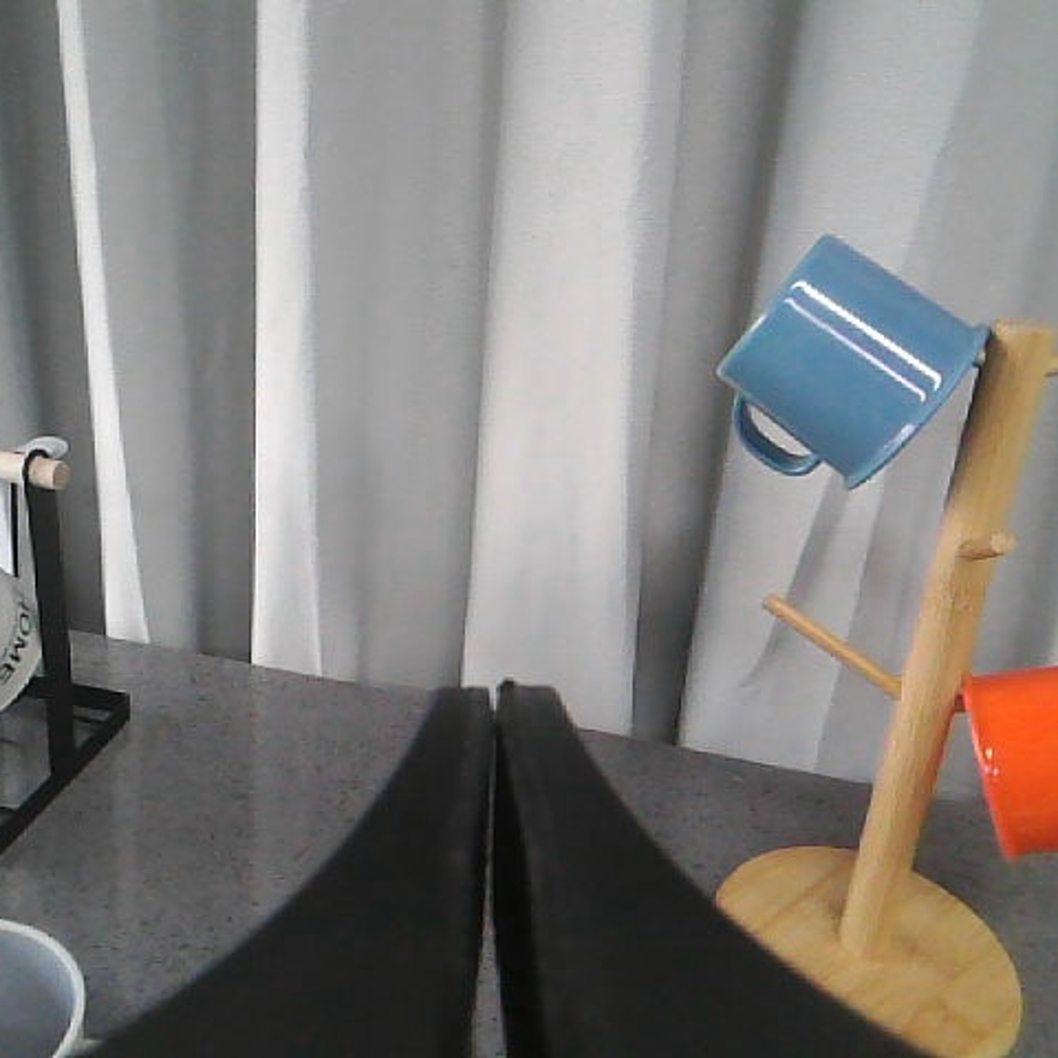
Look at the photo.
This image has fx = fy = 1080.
How wide is the cup at (851, 358), so I know how far to open the claw, in metres?
0.065 m
How far into the scene is the cup at (851, 358), counting from the camera, in metres?
0.372 m
